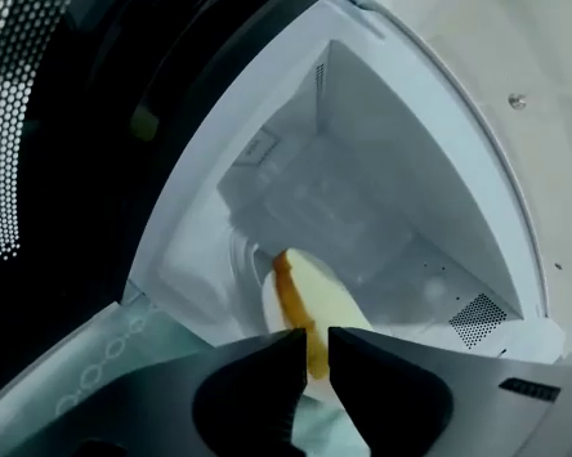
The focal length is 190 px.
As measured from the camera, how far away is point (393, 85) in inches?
2.87

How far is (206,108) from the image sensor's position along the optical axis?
75 mm

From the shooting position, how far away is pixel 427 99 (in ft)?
0.234

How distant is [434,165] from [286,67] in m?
0.100

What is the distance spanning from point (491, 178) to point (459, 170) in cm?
2.5

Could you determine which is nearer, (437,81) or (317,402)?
(437,81)

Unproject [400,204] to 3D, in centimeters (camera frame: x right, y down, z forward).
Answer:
(19.5, -4.4, 30.0)

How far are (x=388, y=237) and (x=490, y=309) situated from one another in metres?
0.217

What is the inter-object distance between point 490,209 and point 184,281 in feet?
0.688

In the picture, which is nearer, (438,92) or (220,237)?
(438,92)

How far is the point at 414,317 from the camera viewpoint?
0.220m

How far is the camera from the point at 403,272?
295mm

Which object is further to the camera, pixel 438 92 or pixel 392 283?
pixel 392 283

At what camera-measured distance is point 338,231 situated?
346 mm

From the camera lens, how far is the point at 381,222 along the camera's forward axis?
333 millimetres

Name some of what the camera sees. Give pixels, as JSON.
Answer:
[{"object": "food", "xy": [307, 303]}]

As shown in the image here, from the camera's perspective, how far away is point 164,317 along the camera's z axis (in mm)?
142

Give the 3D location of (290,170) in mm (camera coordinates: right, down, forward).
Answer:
(7, -100, 331)
